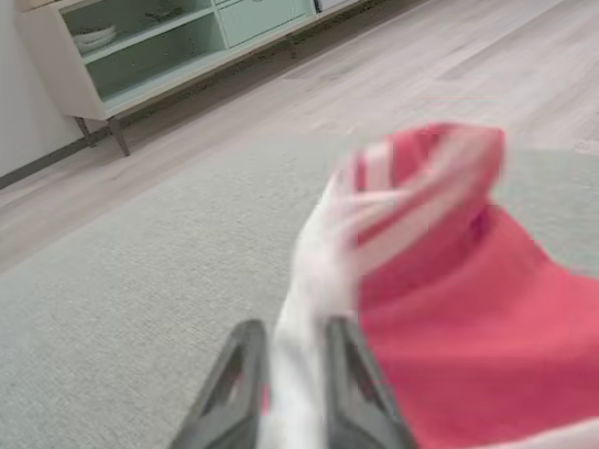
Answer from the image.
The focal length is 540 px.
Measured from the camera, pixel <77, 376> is 0.9 feet away.
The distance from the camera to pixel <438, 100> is 5.1 feet.
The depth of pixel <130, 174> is 5.7 feet.
